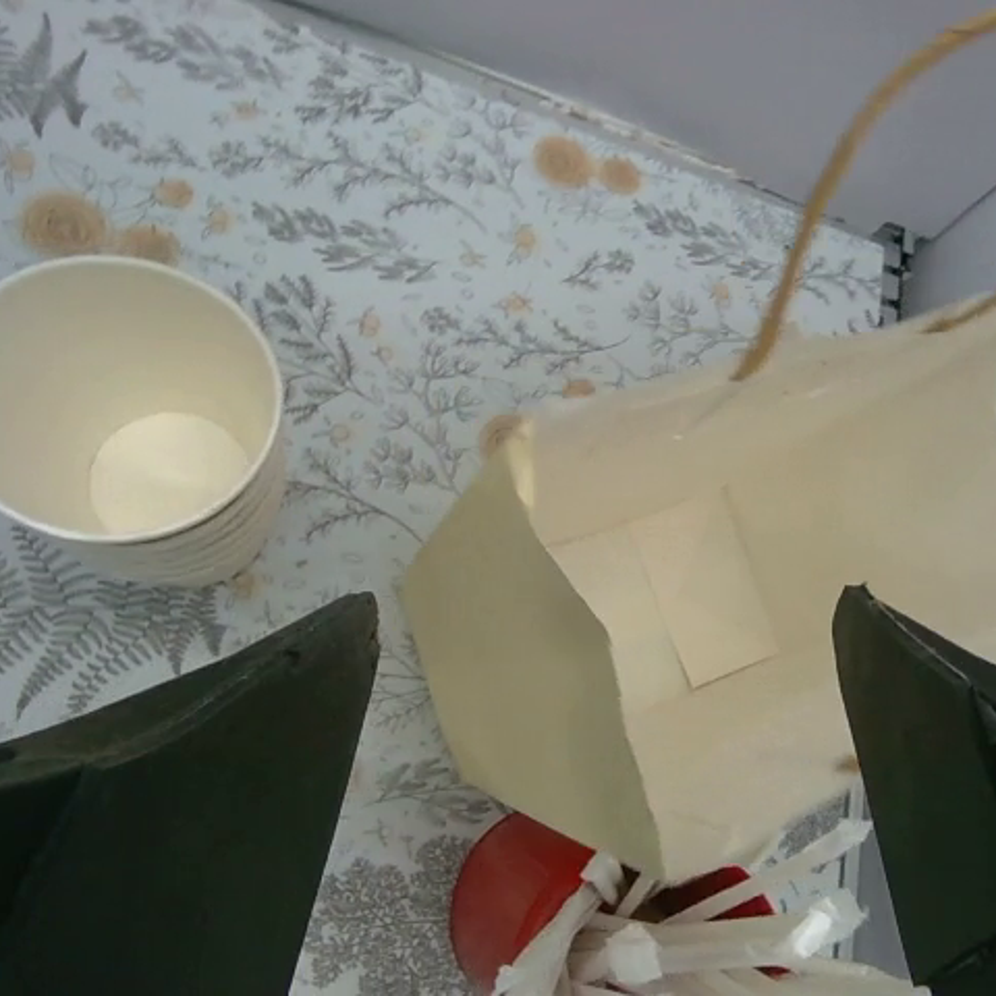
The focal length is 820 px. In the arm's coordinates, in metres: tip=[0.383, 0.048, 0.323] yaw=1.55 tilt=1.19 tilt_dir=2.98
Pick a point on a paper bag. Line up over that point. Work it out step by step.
Paper bag: at (882, 499)
Spot straight below the gripper: (425, 700)
Error right in the image ≈ 0.188 m
Error up in the image ≈ 0.087 m
Image right, in the arm's axes = (cos(yaw), sin(yaw)) = (cos(1.55), sin(1.55)) = (0.021, 1.000)
Image up, in the arm's axes = (-sin(yaw), cos(yaw)) = (-1.000, 0.021)
Move = error right · image right + error up · image up = 0.188 · (0.021, 1.000) + 0.087 · (-1.000, 0.021) = (-0.083, 0.190) m
New position = tip + move = (0.383, 0.048) + (-0.083, 0.190) = (0.300, 0.238) m
Length of the move = √((-0.083)² + 0.190²) = 0.207 m
Already lined up (within 0.02 m)? 0.207 ≥ 0.02, so no
